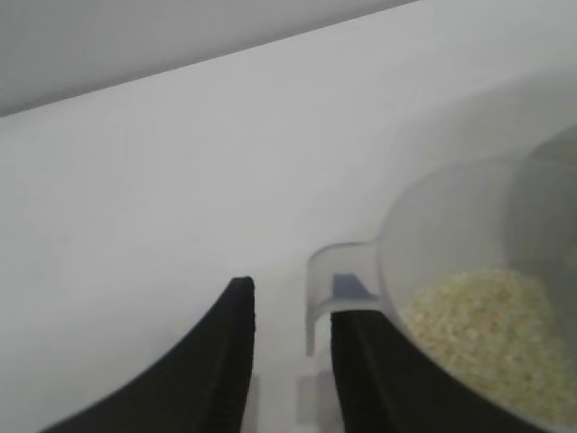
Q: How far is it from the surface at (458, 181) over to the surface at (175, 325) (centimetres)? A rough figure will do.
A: Close to 15 centimetres.
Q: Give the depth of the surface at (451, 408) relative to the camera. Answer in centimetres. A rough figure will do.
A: 7 centimetres or so.
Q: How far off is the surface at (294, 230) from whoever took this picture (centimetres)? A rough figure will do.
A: The depth is 22 centimetres.
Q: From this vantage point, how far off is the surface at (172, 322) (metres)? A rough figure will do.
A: The camera is 0.19 metres from the surface at (172, 322).
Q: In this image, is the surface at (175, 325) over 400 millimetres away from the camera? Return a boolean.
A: False
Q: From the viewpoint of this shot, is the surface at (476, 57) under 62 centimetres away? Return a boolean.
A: True
